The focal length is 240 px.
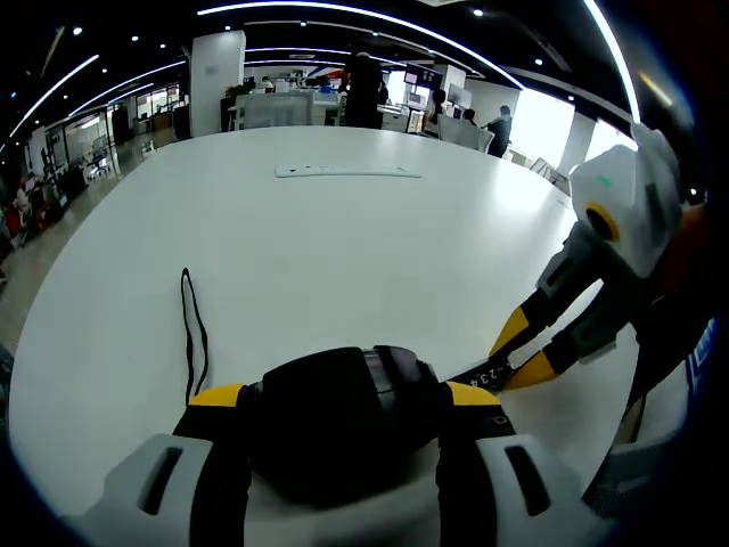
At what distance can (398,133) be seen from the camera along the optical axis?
91.3 cm

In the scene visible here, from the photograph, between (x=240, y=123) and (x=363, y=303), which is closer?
(x=363, y=303)

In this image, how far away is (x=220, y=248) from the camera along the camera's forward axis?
22.8 cm

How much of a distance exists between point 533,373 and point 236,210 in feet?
1.200

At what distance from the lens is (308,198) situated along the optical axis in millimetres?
329

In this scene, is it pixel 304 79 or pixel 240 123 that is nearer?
pixel 240 123

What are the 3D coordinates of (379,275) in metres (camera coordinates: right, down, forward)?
(0.024, -0.003, 0.231)

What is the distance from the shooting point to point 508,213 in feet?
1.417

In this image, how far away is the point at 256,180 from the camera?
1.193 feet

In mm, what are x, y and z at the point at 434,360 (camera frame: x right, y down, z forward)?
(61, 64, 170)

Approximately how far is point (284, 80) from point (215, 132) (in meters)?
2.261

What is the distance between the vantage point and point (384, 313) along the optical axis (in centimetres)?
19.8

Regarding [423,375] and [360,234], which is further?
[360,234]

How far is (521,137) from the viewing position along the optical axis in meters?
3.825

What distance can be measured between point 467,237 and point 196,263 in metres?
0.344

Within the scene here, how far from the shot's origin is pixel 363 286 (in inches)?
8.56

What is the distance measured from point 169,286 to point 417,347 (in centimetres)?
23.2

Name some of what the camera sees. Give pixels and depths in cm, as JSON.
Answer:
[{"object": "power strip", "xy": [347, 171], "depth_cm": 43.0}]
